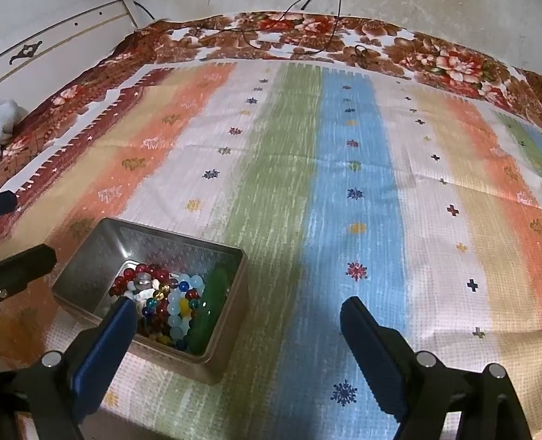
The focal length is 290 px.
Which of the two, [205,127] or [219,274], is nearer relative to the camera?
[219,274]

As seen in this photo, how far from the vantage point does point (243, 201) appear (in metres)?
0.34

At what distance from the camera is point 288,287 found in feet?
0.86

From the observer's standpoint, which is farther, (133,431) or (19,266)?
(133,431)

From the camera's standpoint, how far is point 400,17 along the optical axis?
788 millimetres

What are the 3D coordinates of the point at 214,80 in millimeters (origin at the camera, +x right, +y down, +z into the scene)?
(-127, -333, 606)

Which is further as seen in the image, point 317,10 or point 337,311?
point 317,10

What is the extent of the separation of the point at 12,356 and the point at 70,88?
0.81m

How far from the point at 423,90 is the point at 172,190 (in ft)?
2.17

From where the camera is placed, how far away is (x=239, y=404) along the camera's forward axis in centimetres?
18.8

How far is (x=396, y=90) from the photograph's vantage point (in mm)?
583

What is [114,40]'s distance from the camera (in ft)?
2.92

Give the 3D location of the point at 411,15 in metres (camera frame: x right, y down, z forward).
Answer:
(0.555, -0.766, 0.763)

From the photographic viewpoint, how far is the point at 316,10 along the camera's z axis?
34.47 inches

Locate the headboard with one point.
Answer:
(9, 52)

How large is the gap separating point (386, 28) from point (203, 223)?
3.180 feet

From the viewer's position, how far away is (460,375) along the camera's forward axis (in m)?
0.06

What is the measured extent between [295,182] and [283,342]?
0.675ft
